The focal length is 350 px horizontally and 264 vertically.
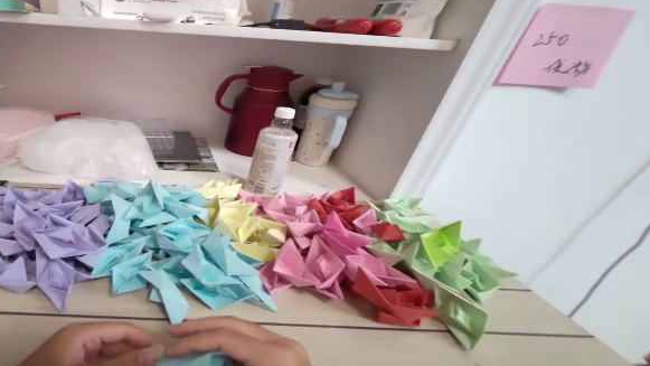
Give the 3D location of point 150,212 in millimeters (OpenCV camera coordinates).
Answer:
(-202, 54, 404)

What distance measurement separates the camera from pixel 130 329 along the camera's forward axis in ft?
0.87

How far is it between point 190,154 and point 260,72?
0.28m

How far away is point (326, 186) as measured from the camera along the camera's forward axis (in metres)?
0.78

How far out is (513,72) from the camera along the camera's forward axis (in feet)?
2.07

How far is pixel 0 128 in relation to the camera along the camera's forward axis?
1.732 ft

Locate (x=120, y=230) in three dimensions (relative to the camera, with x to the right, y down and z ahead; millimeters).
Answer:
(-231, 82, 385)

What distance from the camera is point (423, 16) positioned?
0.57 metres

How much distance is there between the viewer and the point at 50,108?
701mm

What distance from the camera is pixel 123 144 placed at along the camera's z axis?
57.7 cm

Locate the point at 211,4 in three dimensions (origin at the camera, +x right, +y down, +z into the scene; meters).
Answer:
(-0.178, -0.420, 0.564)

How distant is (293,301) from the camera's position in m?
0.43

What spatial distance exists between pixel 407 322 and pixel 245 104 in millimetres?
590

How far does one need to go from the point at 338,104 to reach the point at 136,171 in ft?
1.45

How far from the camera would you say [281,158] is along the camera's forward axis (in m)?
0.61
